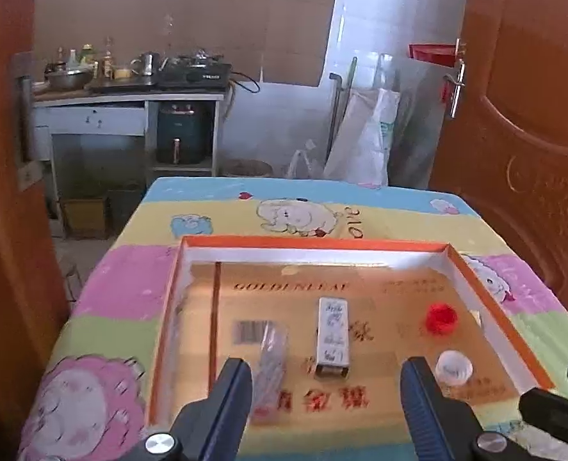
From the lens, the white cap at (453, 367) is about 27.8 centimeters away.
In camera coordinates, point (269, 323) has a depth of 32.3 centimeters.
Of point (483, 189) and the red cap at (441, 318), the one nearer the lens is the red cap at (441, 318).
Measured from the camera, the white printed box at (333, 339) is 29.8 centimeters away.
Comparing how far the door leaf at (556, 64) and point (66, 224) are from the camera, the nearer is the door leaf at (556, 64).
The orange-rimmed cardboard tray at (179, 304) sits 33.4 centimeters from the camera.
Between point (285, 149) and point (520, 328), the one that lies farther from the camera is point (285, 149).
